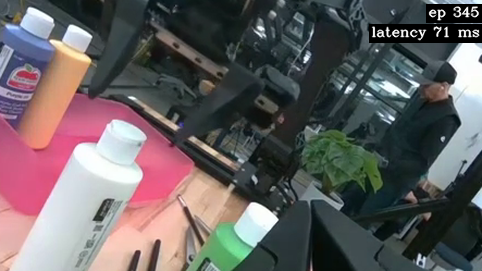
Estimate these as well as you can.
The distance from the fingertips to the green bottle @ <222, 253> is 0.16 meters.
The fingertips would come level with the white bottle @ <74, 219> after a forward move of 0.11 meters.
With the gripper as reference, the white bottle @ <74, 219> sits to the left.
